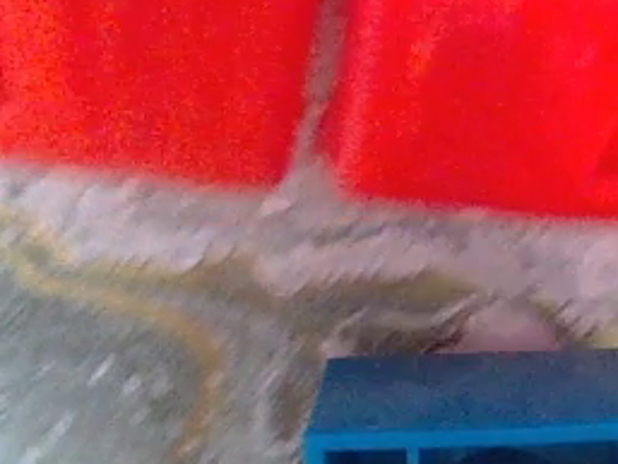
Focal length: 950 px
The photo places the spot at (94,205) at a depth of 0.09 m.
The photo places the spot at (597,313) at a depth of 0.09 m.
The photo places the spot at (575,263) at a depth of 0.09 m.
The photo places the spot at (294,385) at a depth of 0.09 m.
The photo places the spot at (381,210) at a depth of 0.09 m.
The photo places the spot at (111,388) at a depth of 0.09 m.
